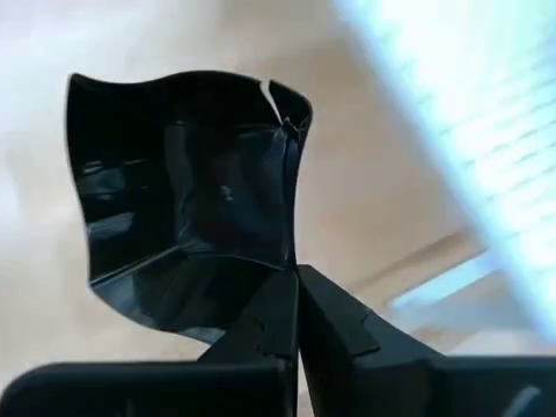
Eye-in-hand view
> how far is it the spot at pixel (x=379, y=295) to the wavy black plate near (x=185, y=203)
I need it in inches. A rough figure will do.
About 7 inches, straight-line.
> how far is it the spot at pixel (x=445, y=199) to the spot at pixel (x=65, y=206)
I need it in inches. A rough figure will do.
About 11 inches, straight-line.
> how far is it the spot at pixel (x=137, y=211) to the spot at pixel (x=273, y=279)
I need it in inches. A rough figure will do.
About 3 inches, straight-line.
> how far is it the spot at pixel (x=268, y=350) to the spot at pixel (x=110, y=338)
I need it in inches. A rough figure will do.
About 8 inches, straight-line.
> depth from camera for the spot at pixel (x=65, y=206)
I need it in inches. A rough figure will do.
Estimated at 10 inches.
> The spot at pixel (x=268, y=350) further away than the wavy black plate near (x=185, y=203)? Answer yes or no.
no
